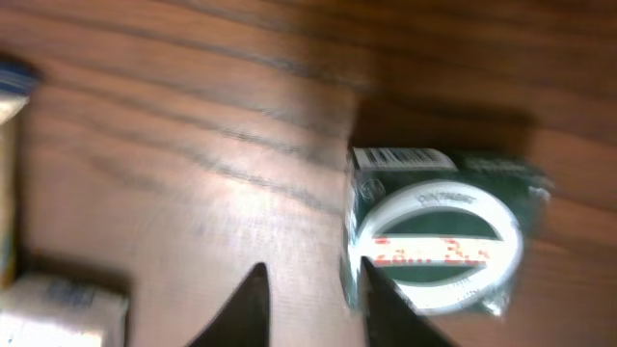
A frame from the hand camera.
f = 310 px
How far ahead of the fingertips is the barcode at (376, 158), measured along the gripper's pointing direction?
0.031 m ahead.

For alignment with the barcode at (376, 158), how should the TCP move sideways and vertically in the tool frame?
About 0.025 m to the right and 0.029 m up.

